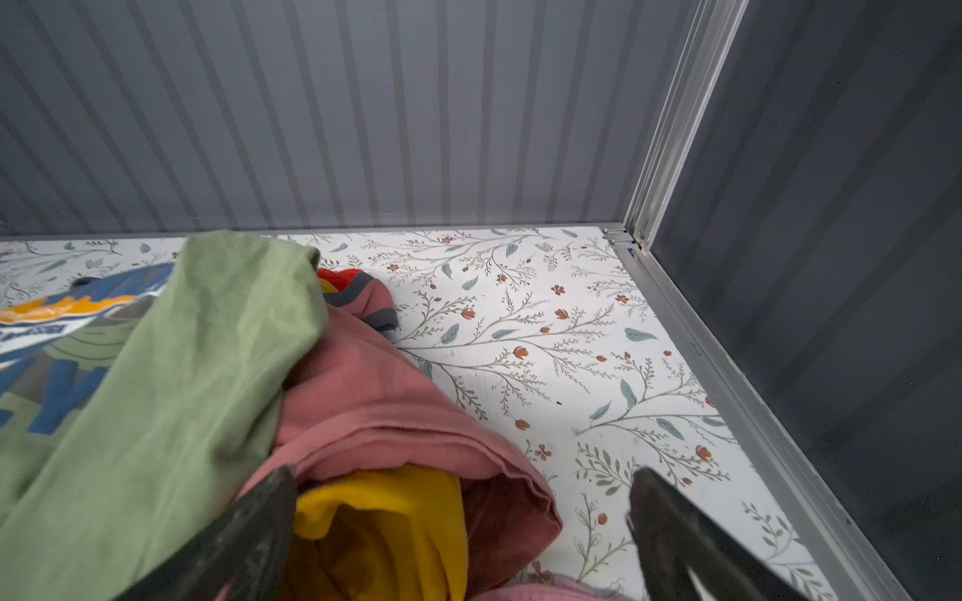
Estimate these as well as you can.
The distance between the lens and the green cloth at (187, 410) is 5 inches.
